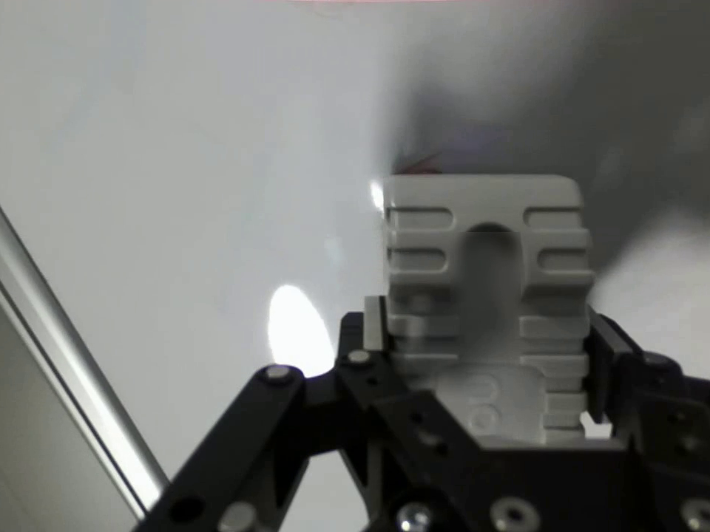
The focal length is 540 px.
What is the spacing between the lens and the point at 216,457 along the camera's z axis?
3.72 inches

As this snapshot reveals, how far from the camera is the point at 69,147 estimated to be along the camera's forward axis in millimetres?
225

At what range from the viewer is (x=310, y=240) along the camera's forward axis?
215mm

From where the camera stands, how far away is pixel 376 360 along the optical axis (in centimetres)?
12.7

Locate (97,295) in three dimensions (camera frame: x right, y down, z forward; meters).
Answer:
(-0.117, 0.014, 0.253)

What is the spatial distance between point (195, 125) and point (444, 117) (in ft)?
0.31

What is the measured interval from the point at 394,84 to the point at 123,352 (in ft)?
0.59

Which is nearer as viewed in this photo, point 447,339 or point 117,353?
point 447,339

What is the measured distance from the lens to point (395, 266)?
0.463 ft

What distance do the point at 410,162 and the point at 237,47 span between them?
0.240 feet

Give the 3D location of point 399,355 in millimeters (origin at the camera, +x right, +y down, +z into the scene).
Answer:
(12, 24, 143)

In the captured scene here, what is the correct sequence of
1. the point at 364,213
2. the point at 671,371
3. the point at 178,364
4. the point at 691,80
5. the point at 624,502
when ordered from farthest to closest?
the point at 178,364, the point at 364,213, the point at 691,80, the point at 671,371, the point at 624,502

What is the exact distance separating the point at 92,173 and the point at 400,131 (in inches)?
5.08

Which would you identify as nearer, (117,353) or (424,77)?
(424,77)

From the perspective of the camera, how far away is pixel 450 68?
0.588ft

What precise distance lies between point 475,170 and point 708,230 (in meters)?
0.08

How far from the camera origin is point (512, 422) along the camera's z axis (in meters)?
0.14

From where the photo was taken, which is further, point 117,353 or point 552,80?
point 117,353

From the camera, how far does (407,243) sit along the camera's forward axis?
0.14 m

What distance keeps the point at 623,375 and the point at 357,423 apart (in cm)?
6.4

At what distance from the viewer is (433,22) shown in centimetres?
17.5

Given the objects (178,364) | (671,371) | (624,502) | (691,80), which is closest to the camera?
(624,502)

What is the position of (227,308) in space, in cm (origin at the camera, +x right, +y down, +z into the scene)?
(-5.5, 1.9, 23.9)
